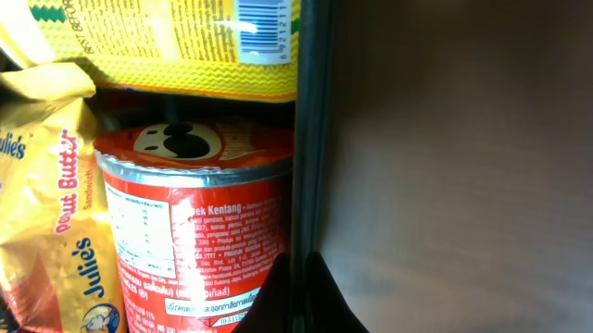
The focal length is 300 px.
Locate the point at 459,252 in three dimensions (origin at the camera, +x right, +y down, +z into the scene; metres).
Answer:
(0.082, 0.043, 0.149)

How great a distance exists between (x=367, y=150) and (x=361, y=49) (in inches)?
1.74

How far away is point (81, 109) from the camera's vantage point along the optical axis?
0.360 feet

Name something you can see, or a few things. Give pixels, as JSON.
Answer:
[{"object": "red can", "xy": [195, 222]}, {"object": "thin wall", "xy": [308, 139]}, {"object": "yellow peanut-butter packet", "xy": [42, 213]}]

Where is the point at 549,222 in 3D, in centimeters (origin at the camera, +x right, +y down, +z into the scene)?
(11.9, 2.7, 13.9)

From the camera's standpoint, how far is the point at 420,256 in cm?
15.2

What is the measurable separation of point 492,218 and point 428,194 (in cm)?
3.3

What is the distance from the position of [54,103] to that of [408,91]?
139 mm

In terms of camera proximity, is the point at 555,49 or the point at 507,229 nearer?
the point at 555,49

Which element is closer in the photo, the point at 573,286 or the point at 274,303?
the point at 274,303

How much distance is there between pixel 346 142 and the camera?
13.9 cm

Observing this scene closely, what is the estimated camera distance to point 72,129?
0.110 meters

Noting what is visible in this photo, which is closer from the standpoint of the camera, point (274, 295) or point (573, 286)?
point (274, 295)

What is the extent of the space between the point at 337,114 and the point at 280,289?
0.087 metres

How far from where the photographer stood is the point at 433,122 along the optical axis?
0.132m

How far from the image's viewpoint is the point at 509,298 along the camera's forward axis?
0.153 metres

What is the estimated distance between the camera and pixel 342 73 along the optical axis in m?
0.130

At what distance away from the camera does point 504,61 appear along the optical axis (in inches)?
4.76
